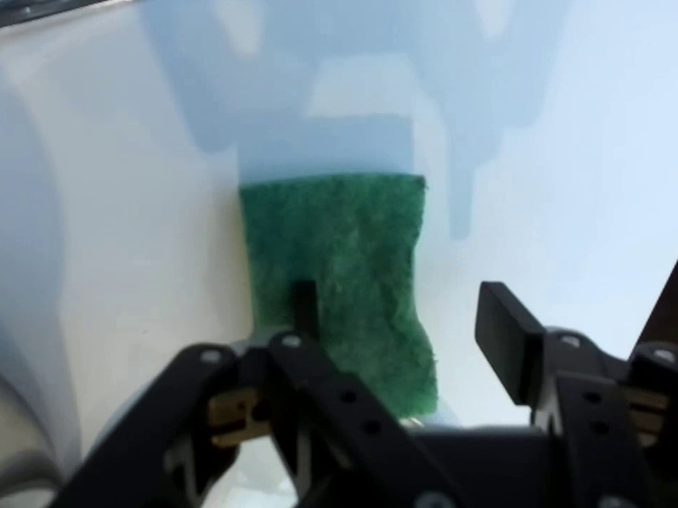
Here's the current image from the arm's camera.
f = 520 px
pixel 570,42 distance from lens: 0.19 meters
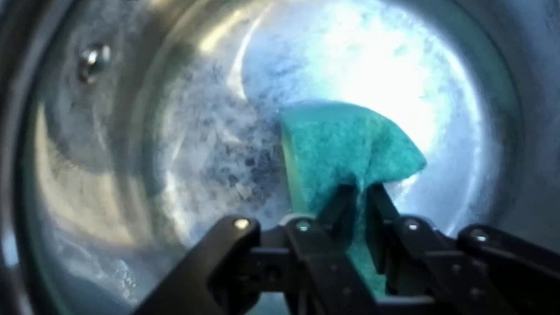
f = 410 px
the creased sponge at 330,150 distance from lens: 0.16 meters
